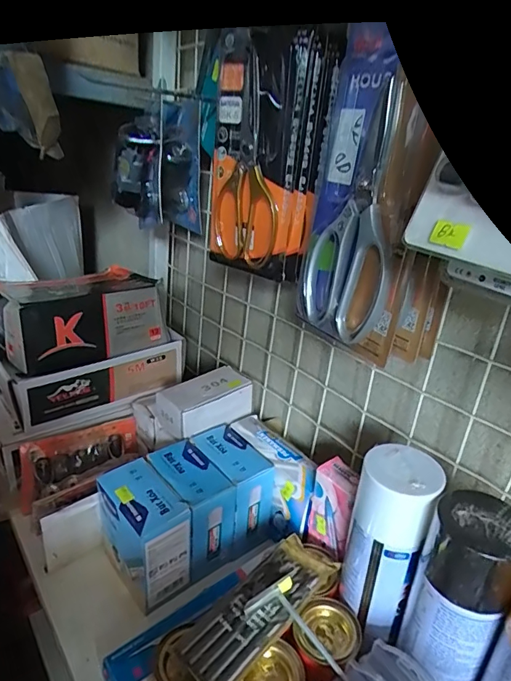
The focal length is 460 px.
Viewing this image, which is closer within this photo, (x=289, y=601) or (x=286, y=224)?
(x=289, y=601)

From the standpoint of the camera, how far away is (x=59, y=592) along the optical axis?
51.2 cm

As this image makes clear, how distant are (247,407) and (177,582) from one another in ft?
0.70

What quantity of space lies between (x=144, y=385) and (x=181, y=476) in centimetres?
18.9

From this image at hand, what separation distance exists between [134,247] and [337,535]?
2.503ft

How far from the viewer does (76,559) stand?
1.643 feet

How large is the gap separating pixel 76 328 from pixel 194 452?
21.3 cm

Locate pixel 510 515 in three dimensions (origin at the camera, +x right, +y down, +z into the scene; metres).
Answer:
(0.180, 0.123, 0.325)

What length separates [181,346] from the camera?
66.3cm

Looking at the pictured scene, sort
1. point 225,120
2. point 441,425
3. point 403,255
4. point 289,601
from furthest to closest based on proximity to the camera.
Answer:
point 225,120
point 441,425
point 289,601
point 403,255

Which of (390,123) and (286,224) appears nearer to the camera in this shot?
(390,123)

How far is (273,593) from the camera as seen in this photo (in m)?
0.38

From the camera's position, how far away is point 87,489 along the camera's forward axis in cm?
48.8

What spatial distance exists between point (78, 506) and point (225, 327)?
31.0 centimetres

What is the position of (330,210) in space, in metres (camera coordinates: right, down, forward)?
(0.067, -0.116, 0.408)

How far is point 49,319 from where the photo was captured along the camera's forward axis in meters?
0.54

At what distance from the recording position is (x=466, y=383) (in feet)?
1.38

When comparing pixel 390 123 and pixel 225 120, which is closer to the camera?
pixel 390 123

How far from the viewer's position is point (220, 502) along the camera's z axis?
0.46 m

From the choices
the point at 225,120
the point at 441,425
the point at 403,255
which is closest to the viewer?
the point at 403,255

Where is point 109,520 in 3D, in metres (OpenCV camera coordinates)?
(-0.146, 0.180, 0.460)

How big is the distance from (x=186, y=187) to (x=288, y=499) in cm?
43.2

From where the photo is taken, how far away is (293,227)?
1.559ft
